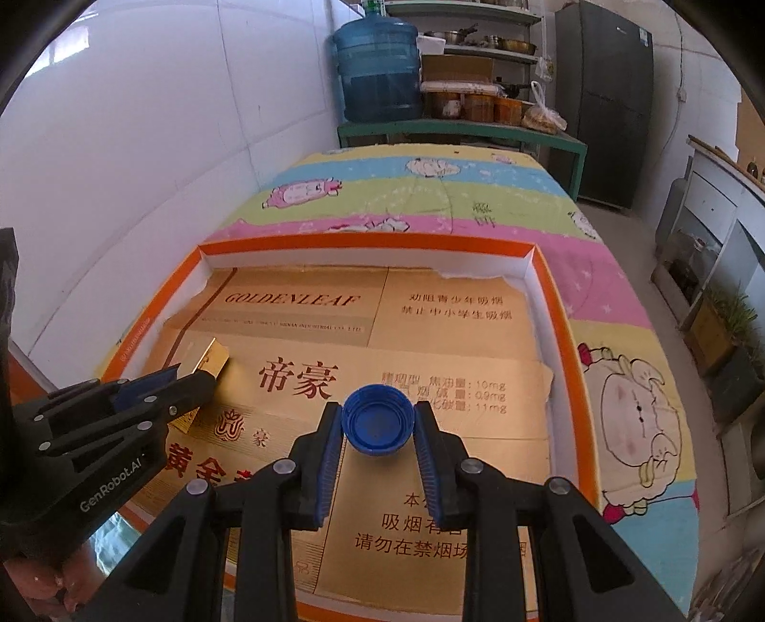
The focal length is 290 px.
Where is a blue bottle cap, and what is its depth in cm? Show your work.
Position in the image: (378, 421)
Edges: (377, 384), (377, 456)
Apparent size = 456 - 384 = 72 px
Real size: about 3.0 cm
Depth = focal length * real size / apparent size = 290 * 3.0 / 72 = 12.1 cm
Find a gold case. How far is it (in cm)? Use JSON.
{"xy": [211, 358], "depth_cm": 16.0}
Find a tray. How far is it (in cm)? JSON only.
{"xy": [564, 335], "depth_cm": 13.8}
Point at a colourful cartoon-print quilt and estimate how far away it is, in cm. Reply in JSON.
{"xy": [431, 191], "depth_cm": 33.6}
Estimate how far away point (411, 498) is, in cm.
11.9
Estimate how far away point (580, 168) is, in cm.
67.7
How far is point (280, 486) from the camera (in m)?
0.070
